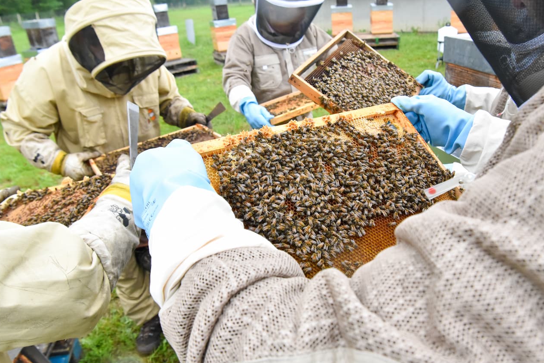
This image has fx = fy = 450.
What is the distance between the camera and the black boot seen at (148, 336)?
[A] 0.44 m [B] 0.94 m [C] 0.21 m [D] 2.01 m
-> D
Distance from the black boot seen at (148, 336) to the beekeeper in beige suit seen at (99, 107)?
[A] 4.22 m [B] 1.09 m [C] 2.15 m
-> B
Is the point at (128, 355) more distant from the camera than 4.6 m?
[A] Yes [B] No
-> B
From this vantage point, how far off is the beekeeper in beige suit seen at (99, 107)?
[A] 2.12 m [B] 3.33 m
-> A
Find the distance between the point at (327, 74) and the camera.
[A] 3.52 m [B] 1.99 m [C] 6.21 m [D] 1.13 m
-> B
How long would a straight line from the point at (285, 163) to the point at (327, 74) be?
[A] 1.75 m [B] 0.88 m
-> B
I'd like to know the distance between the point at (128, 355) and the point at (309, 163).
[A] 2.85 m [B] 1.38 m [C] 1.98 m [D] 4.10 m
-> B
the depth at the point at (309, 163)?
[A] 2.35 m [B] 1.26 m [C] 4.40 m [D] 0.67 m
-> B
